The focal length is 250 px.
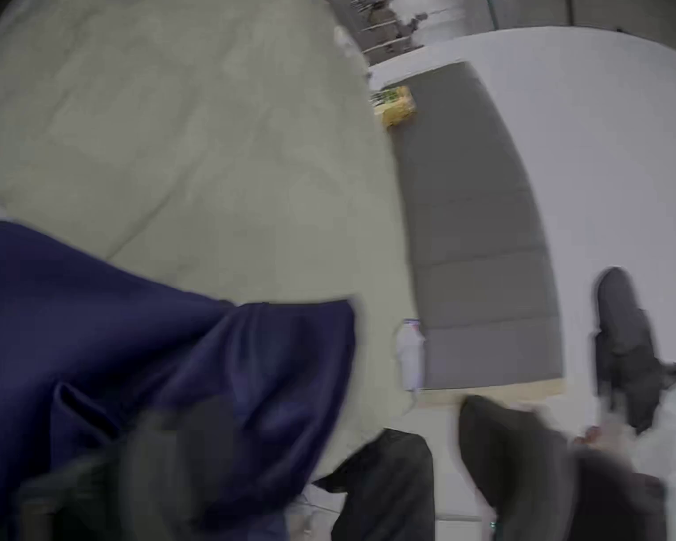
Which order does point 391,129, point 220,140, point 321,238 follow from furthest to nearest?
point 391,129
point 321,238
point 220,140

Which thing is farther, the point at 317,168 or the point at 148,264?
the point at 317,168

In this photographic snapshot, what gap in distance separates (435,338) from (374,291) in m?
0.27

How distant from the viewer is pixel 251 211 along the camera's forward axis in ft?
0.68

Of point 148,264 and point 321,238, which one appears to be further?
point 321,238

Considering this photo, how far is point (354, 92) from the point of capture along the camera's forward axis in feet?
1.67

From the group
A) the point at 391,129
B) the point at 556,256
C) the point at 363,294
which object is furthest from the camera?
the point at 391,129

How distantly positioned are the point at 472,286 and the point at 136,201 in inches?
24.73

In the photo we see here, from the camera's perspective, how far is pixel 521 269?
49.5 centimetres

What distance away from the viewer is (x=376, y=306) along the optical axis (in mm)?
424

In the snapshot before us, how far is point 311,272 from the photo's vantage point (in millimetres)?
275

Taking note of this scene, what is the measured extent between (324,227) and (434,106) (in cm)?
72.9

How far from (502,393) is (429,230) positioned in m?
0.46

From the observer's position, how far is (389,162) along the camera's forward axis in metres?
0.65

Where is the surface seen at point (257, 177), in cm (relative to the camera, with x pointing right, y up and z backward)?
(-7.5, 8.7, -21.8)

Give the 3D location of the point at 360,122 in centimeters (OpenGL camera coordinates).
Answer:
(4.8, 32.8, -49.9)

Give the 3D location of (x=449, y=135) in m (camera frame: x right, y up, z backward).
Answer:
(0.334, 0.422, -0.658)

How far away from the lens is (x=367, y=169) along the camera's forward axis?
0.48 metres

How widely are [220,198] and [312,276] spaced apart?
13.2 centimetres

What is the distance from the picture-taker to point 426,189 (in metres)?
0.67

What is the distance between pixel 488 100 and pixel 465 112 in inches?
4.20

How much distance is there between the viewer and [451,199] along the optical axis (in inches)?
24.41

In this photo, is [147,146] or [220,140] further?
[220,140]
